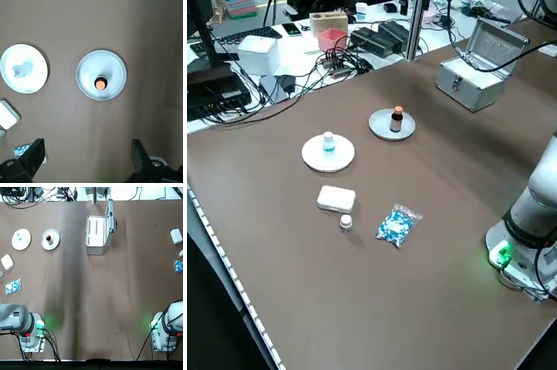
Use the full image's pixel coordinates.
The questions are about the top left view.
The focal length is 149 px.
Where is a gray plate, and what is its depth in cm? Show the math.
Position in the image: (115, 62)
Edge pixels: (76, 75), (126, 75)
Size in pixels = 126 - 76 = 50 px
Real size ≈ 18.6 cm
Depth = focal length * real size / size in pixels = 149 * 18.6 / 50 = 55.4 cm
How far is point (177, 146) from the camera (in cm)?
61.5
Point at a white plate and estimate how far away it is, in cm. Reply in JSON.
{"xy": [35, 55], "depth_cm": 54.3}
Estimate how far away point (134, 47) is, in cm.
53.4
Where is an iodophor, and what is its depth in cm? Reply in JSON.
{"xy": [101, 82], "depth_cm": 46.7}
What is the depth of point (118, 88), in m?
0.560
